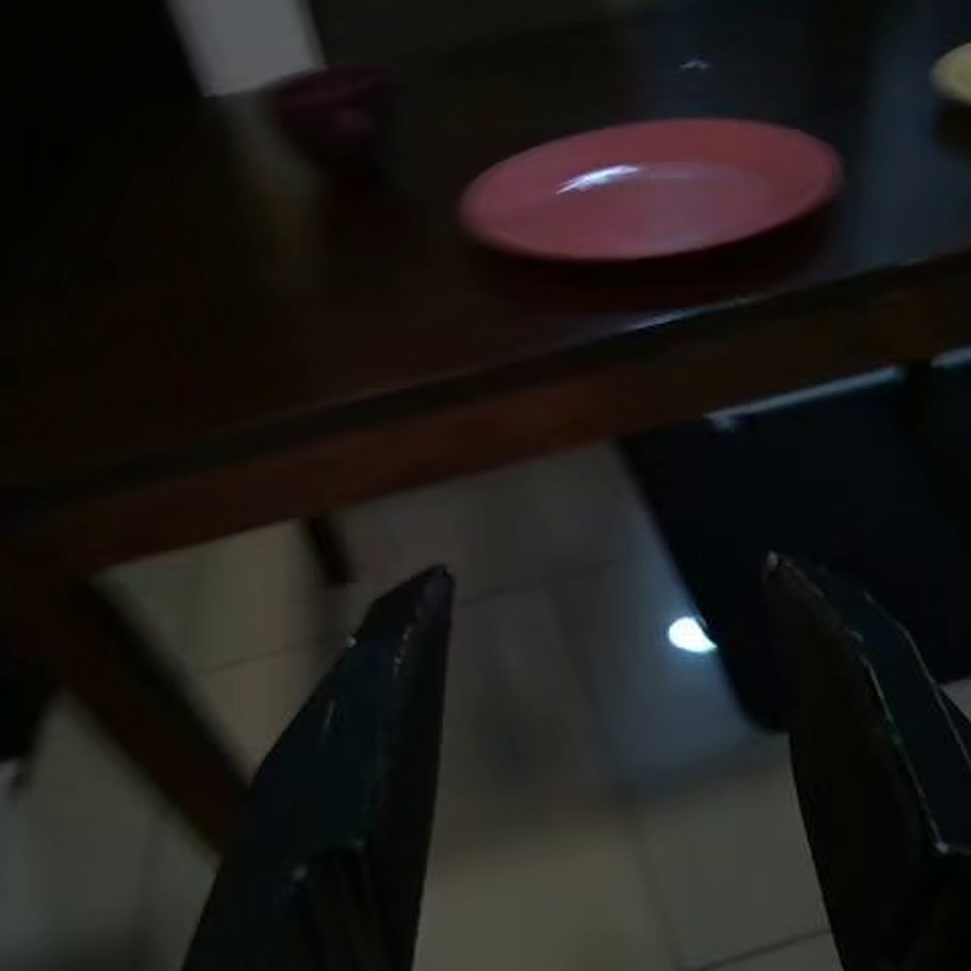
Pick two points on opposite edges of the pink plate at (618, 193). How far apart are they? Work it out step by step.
Physical size ≈ 21.3 cm
Edges: (461, 213), (838, 166)
Apparent size = √((838 - 461)² + (213 - 166)²) = 380 px
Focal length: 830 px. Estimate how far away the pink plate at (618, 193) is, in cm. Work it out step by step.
Distance = focal length × physical size / apparent size = 830 × 21.3 / 380 = 46.5 cm
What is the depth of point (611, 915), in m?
0.82
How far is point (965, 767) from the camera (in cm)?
6.9
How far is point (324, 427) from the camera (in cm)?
38.3
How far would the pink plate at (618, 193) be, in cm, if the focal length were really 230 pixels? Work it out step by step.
Distance = focal length × physical size / apparent size = 230 × 21.3 / 380 = 12.9 cm
